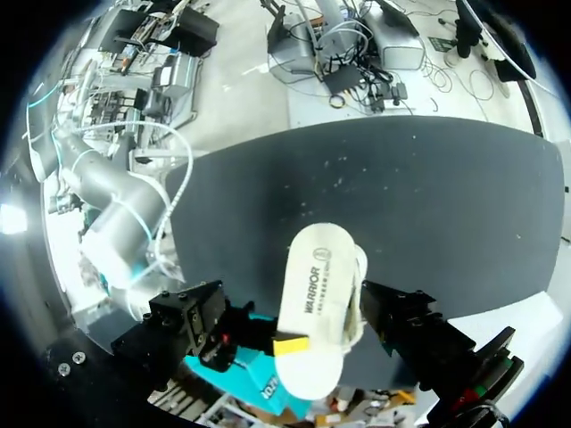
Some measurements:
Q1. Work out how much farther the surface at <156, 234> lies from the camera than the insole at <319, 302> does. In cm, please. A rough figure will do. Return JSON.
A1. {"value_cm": 8}

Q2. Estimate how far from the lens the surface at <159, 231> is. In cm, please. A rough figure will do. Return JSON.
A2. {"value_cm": 25}

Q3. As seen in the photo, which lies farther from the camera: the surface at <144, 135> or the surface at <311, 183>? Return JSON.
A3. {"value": "surface at <144, 135>"}

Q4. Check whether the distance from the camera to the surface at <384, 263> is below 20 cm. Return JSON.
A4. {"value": false}

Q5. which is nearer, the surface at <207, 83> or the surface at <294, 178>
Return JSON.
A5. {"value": "surface at <294, 178>"}

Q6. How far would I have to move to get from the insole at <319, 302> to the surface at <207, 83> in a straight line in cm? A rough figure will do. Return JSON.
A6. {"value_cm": 190}

